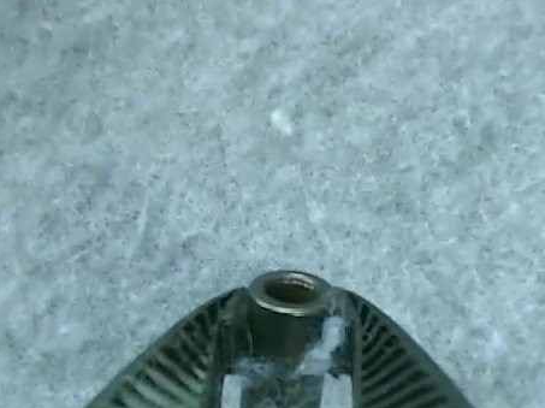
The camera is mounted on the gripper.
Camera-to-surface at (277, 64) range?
about 16.7 centimeters
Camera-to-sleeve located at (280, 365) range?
about 11.2 centimeters
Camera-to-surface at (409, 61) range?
about 15.4 centimeters
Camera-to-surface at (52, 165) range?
about 19.0 centimeters
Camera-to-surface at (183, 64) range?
about 17.7 centimeters
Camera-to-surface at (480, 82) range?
about 14.6 centimeters
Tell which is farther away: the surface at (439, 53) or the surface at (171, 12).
the surface at (171, 12)
